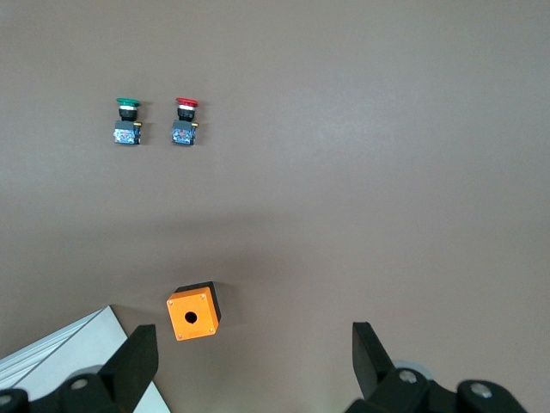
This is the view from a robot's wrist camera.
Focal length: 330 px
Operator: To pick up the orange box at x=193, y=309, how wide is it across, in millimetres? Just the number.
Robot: 86
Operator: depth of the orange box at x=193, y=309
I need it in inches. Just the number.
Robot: 23.0
